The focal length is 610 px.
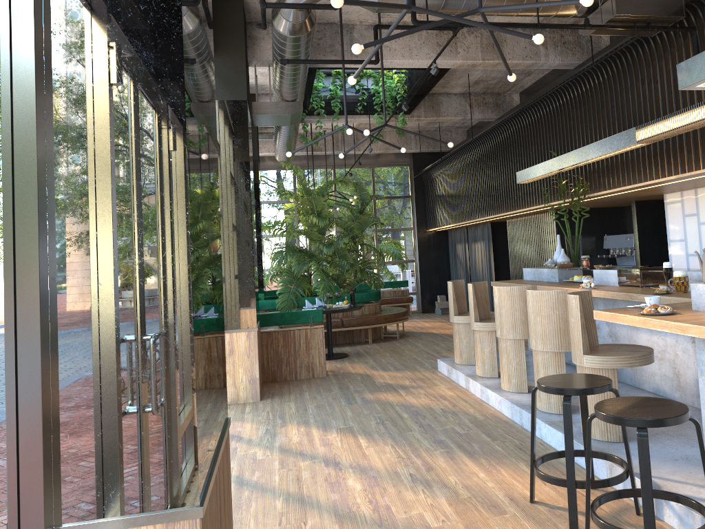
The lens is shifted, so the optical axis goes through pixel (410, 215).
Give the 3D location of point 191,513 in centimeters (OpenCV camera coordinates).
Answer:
(-62, 85, 174)

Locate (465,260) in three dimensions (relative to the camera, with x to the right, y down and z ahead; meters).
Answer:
(1.25, 1.01, 13.88)

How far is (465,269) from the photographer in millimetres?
13875

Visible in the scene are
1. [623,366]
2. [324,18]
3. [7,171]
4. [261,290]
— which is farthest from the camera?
[261,290]

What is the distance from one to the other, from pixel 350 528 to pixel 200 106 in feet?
7.89

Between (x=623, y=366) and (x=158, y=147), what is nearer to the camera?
(x=158, y=147)

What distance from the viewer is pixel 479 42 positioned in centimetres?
817

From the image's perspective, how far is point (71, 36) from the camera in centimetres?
177

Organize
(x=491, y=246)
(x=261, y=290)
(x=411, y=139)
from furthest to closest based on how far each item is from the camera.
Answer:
(x=411, y=139) → (x=491, y=246) → (x=261, y=290)

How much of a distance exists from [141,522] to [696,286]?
2.97m

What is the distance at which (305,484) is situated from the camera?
158 inches

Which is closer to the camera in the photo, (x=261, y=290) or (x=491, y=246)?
(x=261, y=290)

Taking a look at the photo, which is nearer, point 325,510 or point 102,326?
point 102,326

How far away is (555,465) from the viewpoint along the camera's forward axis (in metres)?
4.08

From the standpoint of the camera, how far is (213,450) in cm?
215

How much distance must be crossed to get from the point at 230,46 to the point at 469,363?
448cm

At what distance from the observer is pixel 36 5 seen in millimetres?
1716

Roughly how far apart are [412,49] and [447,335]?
17.2 ft

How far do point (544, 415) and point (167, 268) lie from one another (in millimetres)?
3763

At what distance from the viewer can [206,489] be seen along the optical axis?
1.88 metres

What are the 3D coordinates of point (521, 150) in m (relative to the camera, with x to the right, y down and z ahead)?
(1.70, -1.00, 9.40)

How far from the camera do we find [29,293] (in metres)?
1.64

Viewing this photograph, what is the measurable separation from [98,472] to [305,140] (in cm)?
890
